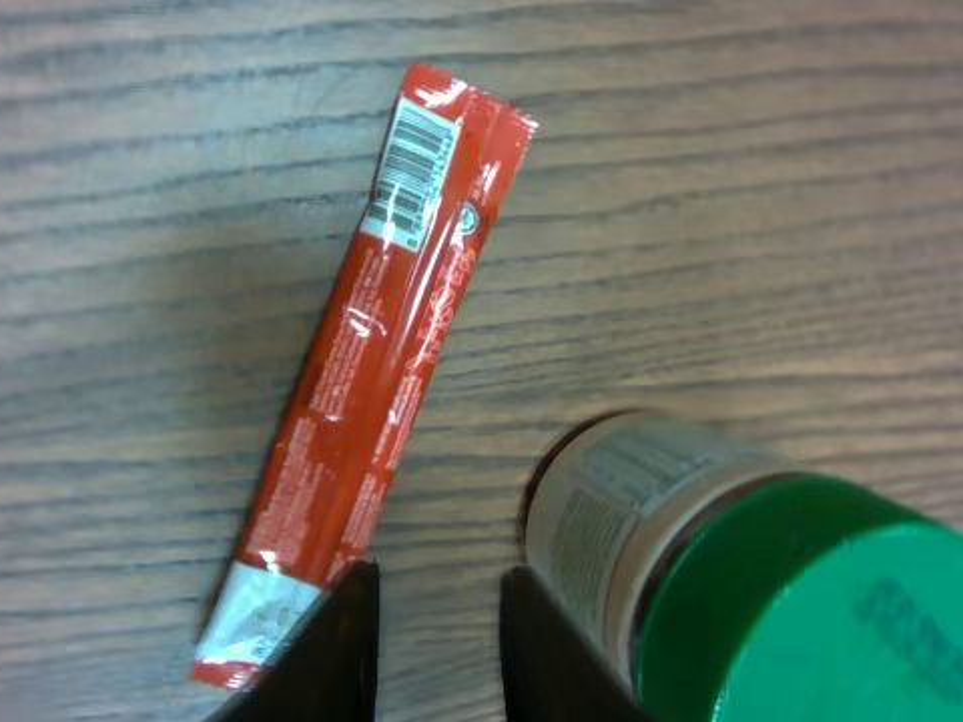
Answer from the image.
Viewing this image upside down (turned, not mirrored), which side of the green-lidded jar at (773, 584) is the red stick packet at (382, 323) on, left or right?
Right.
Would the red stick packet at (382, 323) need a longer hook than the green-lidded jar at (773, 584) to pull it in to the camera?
Yes.
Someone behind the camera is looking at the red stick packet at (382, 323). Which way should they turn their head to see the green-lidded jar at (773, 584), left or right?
Right.
